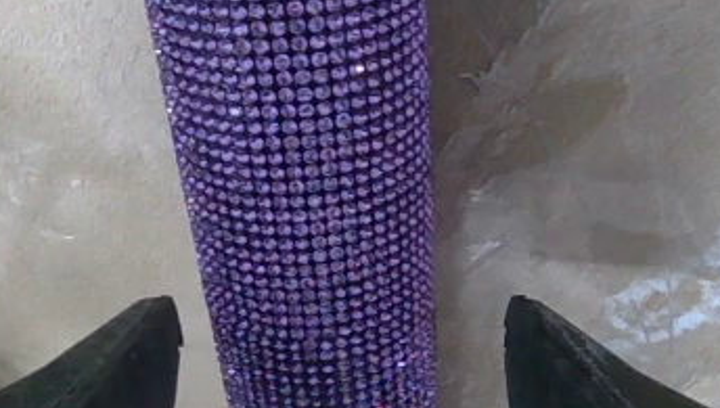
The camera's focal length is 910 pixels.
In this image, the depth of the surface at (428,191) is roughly 14.2 centimeters.
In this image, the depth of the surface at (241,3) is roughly 11.4 centimeters.
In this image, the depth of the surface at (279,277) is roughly 13.3 centimeters.
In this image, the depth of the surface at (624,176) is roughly 15.1 centimeters.
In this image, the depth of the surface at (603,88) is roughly 14.5 centimeters.
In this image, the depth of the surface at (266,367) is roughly 14.3 centimeters.
